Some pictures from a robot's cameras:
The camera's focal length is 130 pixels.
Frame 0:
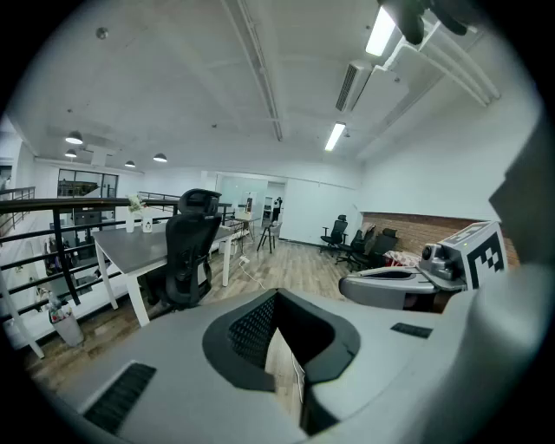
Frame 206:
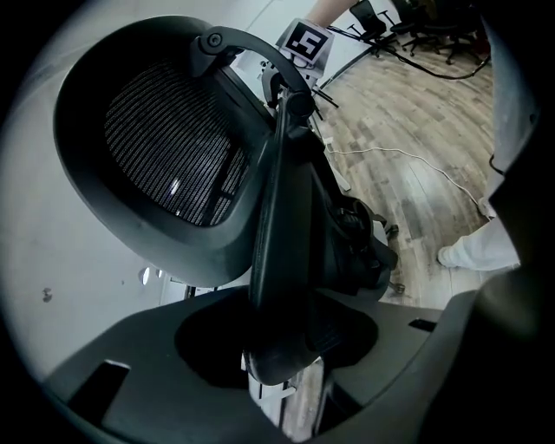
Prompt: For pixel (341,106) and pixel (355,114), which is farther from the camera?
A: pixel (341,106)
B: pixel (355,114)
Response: A: pixel (341,106)

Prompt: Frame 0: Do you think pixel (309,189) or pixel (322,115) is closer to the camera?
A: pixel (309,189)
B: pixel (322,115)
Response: B: pixel (322,115)

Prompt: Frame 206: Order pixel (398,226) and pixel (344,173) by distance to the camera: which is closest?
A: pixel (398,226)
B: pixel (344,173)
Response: A: pixel (398,226)

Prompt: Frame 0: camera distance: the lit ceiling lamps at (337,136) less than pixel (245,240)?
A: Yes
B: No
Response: A: Yes

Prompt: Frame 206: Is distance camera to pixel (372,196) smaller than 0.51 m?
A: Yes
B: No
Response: B: No

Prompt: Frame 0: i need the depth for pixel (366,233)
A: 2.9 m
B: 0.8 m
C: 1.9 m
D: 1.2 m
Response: A: 2.9 m

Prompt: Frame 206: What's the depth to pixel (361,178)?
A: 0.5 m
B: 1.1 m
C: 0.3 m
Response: B: 1.1 m

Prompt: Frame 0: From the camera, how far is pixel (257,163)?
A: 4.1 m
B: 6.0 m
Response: A: 4.1 m

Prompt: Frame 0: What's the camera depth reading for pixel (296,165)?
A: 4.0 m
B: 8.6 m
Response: A: 4.0 m

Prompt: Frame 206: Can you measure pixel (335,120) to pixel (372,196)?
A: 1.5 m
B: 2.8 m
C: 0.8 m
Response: A: 1.5 m

